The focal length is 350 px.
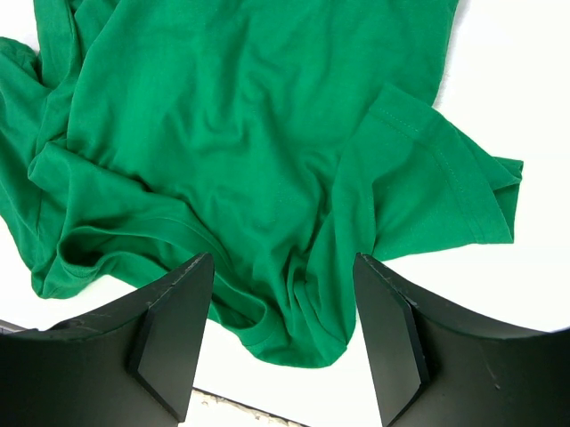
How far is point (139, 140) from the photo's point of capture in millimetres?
271

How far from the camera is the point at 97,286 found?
343mm

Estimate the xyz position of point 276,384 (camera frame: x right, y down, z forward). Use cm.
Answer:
(-0.5, 15.3, 30.8)

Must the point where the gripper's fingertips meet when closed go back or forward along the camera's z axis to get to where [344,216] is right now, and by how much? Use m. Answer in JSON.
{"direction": "forward", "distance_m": 0.093}

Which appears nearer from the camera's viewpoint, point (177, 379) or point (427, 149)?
point (177, 379)

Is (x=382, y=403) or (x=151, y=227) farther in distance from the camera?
(x=151, y=227)

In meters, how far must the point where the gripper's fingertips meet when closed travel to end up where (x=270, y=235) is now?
0.104

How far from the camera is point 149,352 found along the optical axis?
82 millimetres

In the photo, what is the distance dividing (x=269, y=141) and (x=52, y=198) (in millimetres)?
212

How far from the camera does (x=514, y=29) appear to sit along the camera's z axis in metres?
0.216

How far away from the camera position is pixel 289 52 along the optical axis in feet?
0.796

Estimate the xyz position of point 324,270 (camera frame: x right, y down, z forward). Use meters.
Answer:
(0.030, 0.041, 0.246)

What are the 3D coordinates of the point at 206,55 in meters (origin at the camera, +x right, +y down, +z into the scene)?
(-0.054, -0.112, 0.249)

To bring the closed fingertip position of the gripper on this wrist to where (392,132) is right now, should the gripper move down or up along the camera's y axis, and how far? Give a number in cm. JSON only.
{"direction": "up", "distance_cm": 7.0}

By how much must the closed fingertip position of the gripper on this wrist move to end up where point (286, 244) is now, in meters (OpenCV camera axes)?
(0.003, 0.002, 0.105)

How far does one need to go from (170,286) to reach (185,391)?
36mm

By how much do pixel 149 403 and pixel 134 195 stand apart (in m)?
0.227

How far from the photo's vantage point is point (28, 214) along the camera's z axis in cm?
30.9

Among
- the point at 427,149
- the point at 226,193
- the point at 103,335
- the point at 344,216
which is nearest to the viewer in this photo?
the point at 103,335

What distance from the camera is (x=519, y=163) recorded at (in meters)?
0.222

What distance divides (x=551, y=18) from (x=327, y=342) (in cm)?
24.7

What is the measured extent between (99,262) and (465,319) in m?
0.298

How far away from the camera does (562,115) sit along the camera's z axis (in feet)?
0.712

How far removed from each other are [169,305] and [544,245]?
0.813 ft

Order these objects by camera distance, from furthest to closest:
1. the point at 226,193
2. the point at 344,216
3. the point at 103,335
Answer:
the point at 226,193, the point at 344,216, the point at 103,335

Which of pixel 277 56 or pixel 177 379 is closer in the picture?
pixel 177 379

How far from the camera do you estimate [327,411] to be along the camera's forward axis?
299 mm
